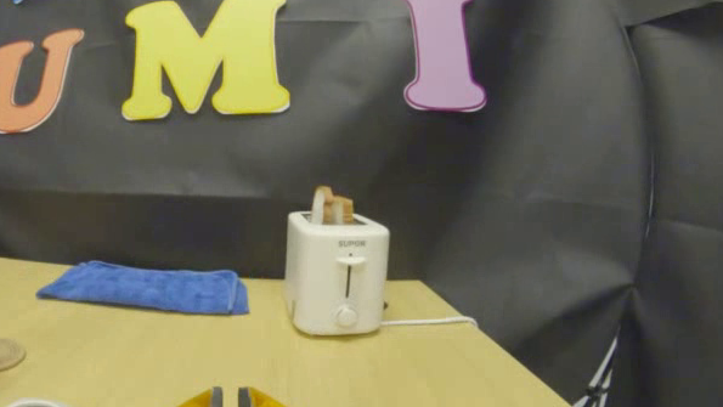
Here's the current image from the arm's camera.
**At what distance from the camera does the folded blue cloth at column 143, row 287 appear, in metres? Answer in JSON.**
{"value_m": 0.541}

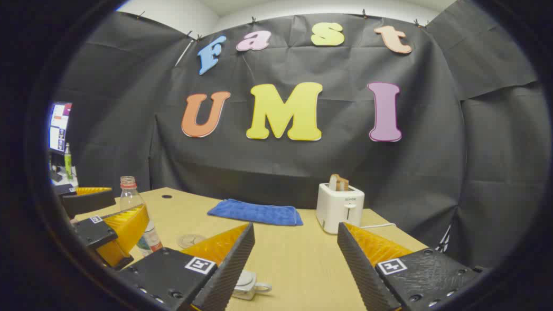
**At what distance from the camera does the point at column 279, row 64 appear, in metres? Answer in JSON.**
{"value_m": 0.797}

